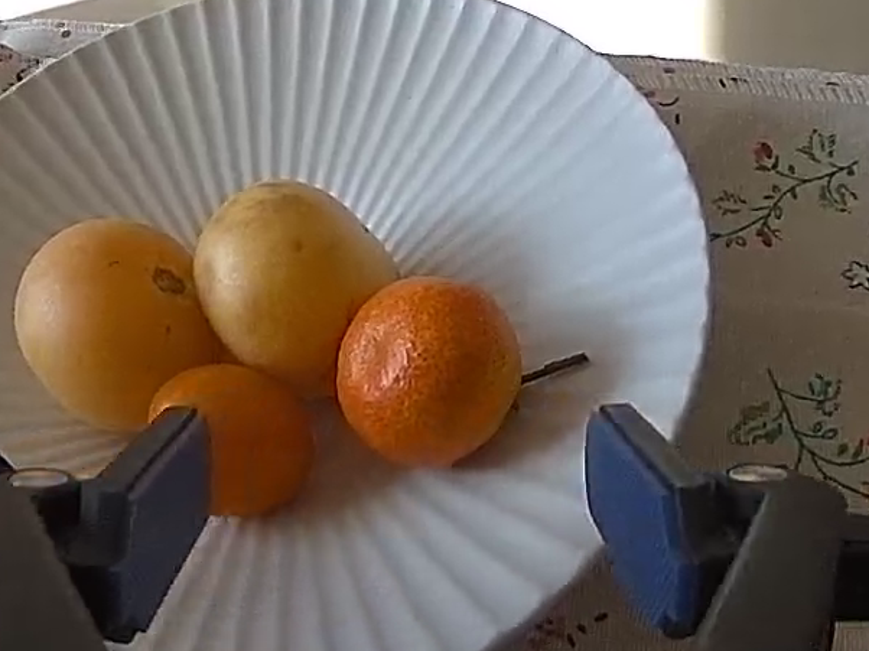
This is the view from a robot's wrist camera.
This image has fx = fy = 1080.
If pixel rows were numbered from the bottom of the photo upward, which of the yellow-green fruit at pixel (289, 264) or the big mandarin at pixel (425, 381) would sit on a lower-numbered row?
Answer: the big mandarin
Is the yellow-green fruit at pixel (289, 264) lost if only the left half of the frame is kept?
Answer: no
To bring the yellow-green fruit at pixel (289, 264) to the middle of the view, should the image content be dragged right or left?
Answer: right
